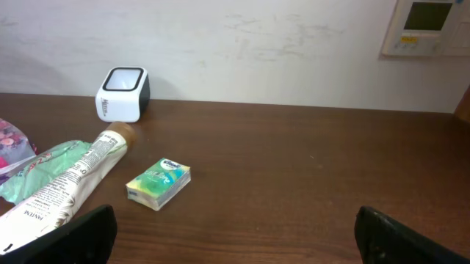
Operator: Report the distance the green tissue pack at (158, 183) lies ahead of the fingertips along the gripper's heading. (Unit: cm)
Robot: around 18.4 centimetres
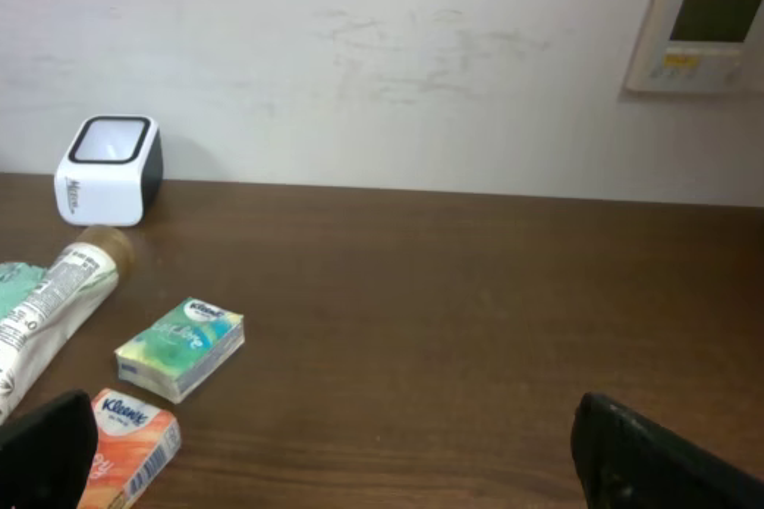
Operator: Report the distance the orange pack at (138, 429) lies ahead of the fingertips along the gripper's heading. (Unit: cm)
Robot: around 12.4 centimetres
